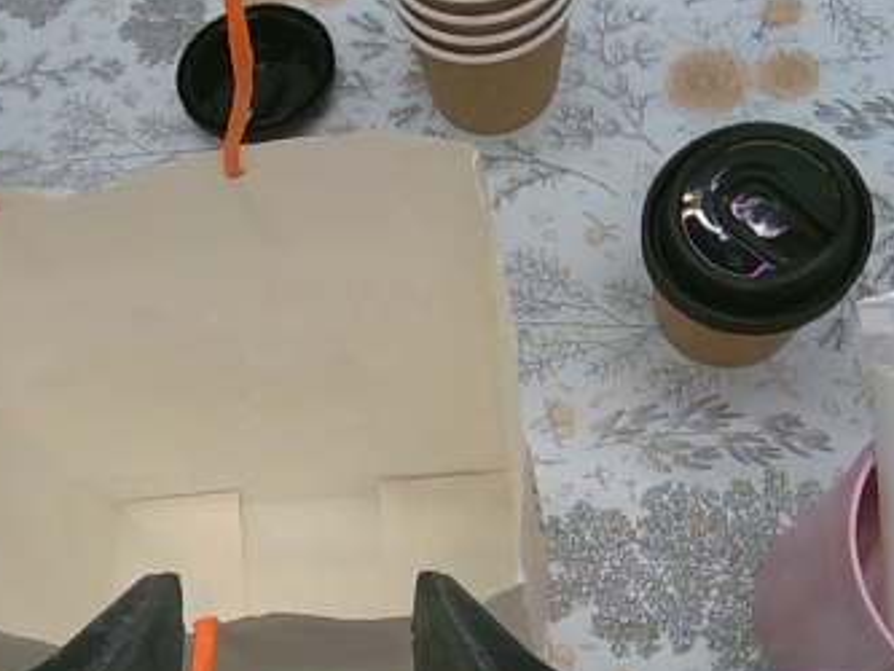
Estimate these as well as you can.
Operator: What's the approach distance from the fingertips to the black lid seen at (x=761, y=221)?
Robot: Close to 0.257 meters.
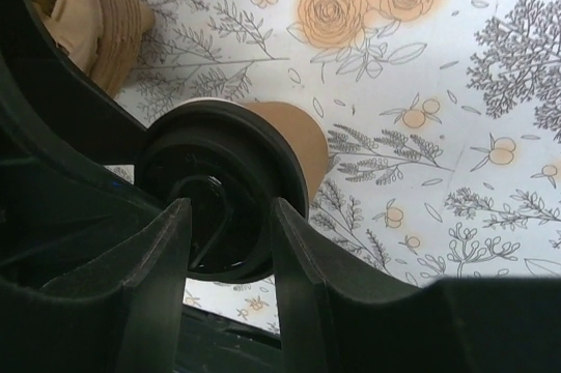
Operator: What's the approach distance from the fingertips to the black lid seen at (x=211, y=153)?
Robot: Close to 0.029 meters.
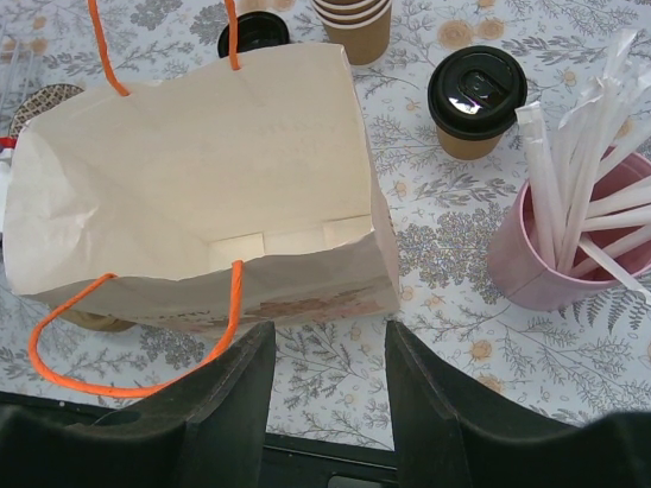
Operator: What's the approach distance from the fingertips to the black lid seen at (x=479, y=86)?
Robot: Close to 0.313 meters.
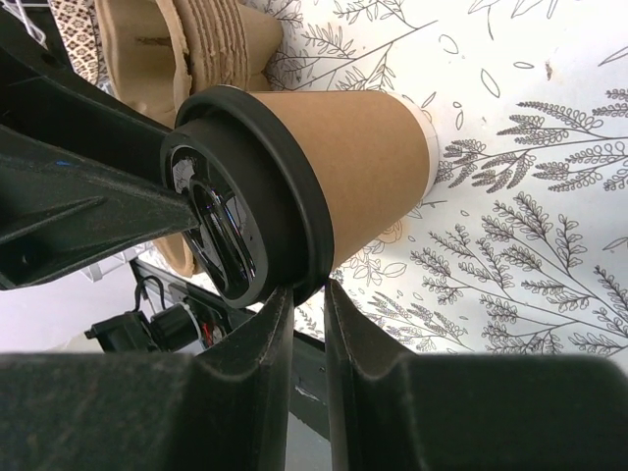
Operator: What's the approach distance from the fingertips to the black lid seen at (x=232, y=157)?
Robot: Close to 0.015 meters.
